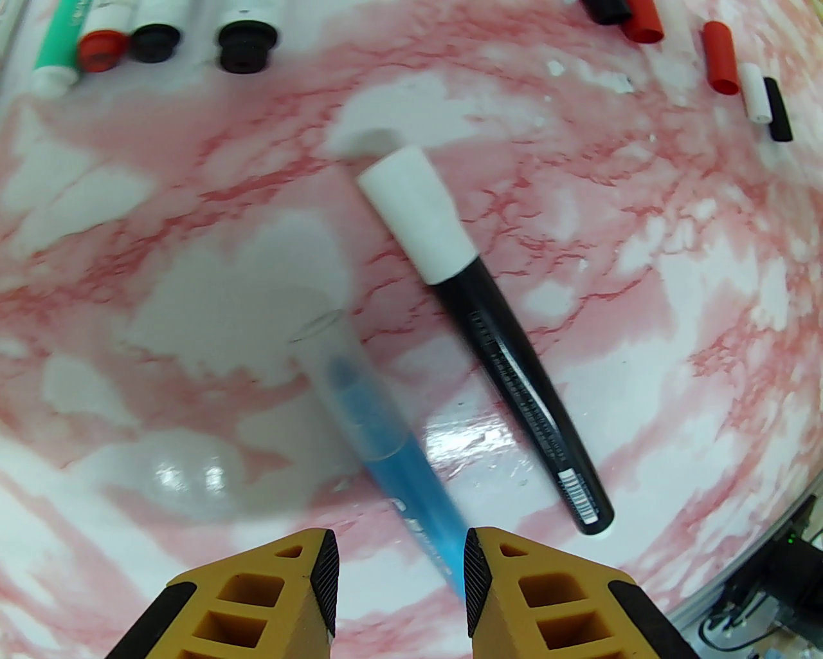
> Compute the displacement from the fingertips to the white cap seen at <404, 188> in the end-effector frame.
0.008 m to the right, 0.068 m up, 0.037 m forward
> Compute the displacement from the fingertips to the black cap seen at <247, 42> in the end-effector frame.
0.028 m to the left, 0.106 m up, 0.041 m forward
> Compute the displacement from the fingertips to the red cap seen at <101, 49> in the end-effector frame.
0.068 m to the left, 0.114 m up, 0.034 m forward
